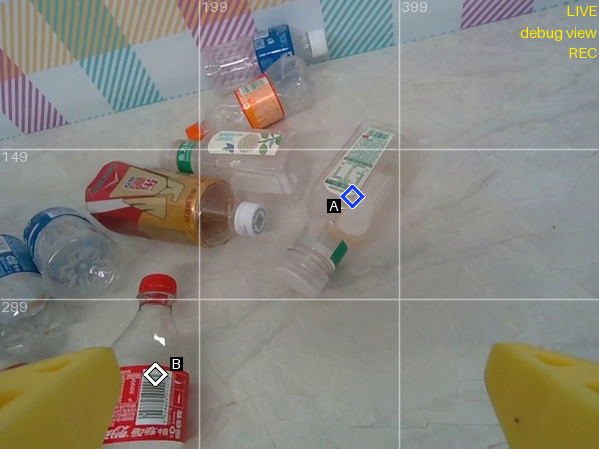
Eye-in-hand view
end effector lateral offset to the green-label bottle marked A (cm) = right by 4.2
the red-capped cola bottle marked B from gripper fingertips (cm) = 19.2
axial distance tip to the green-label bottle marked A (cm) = 19.9
